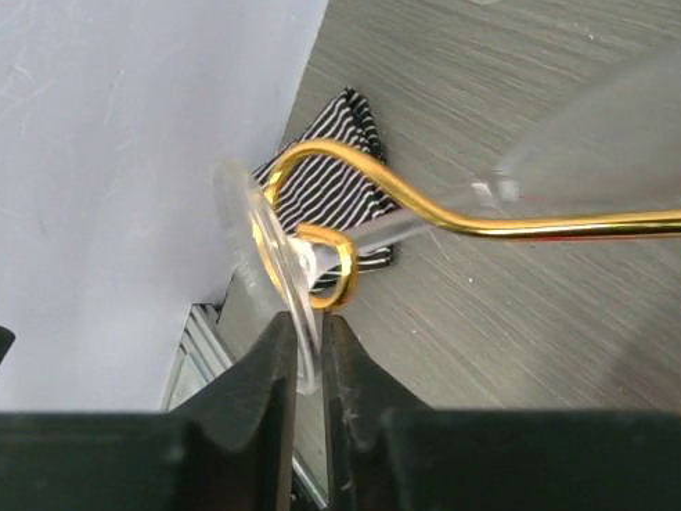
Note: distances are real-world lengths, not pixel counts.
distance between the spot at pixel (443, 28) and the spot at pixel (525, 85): 10 cm.
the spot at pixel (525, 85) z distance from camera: 39 cm.
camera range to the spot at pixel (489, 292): 42 cm.
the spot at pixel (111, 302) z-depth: 69 cm.
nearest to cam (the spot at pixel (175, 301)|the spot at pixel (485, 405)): The spot at pixel (485, 405).
